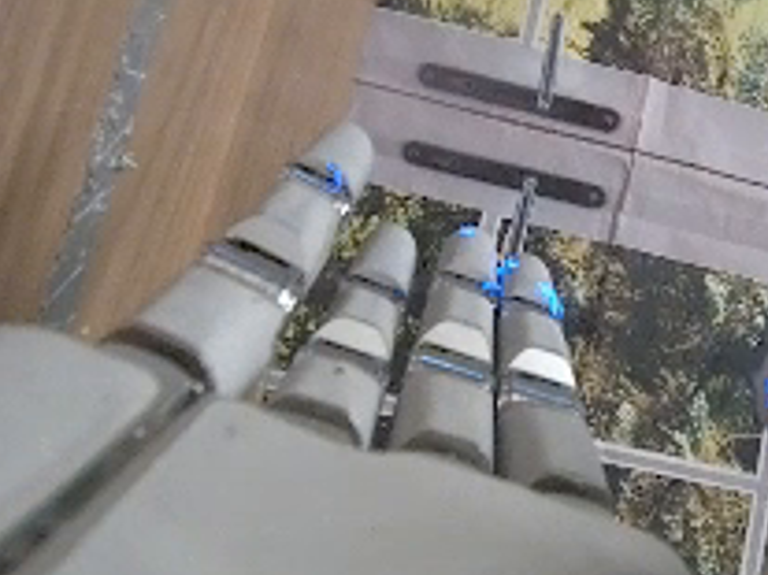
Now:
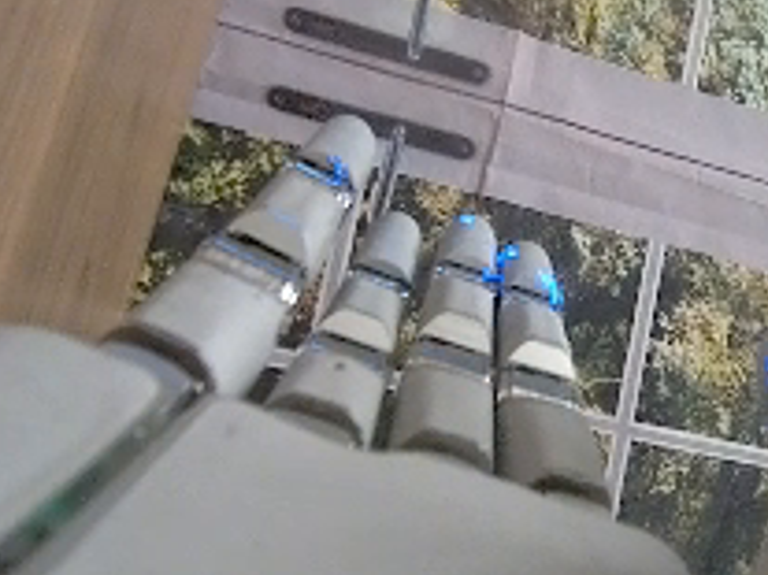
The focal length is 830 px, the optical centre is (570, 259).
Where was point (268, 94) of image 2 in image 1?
[404, 149]
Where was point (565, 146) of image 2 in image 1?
[698, 191]
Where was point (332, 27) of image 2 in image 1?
[464, 81]
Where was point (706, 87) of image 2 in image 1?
out of view
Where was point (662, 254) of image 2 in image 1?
out of view
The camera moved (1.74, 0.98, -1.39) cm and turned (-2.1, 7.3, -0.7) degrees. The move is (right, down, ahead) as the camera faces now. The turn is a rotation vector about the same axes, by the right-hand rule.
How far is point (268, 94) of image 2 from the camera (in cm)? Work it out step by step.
Match in image 1: (404, 149)
Lens distortion: small, but non-square pixels can throw off triangulation
Estimated depth ≈ 49.2 cm
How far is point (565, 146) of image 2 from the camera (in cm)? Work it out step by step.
Match in image 1: (698, 191)
Lens distortion: small, but non-square pixels can throw off triangulation
Estimated depth ≈ 53.3 cm
